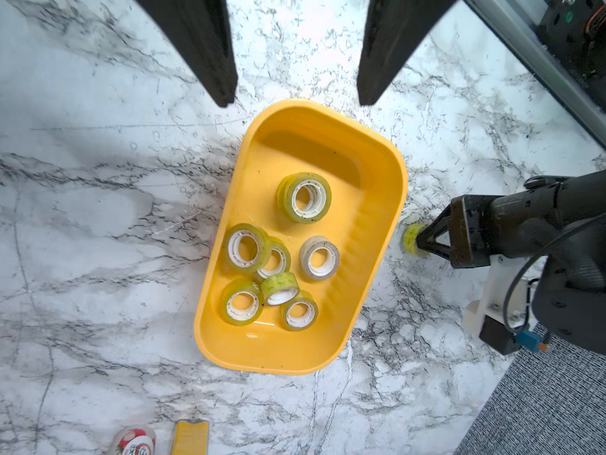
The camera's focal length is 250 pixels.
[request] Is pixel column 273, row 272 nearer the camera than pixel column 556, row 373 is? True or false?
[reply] true
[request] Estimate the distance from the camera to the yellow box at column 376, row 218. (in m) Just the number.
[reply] 0.281
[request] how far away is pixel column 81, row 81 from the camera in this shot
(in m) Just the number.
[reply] 0.212
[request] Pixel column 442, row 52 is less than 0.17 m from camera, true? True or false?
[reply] false
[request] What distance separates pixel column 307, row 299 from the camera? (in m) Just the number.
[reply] 0.310
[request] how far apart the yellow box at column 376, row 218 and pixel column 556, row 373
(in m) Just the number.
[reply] 0.533
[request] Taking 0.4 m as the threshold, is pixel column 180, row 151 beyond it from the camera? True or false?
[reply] false
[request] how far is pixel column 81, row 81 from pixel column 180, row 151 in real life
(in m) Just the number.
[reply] 0.089
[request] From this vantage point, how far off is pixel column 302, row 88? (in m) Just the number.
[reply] 0.264
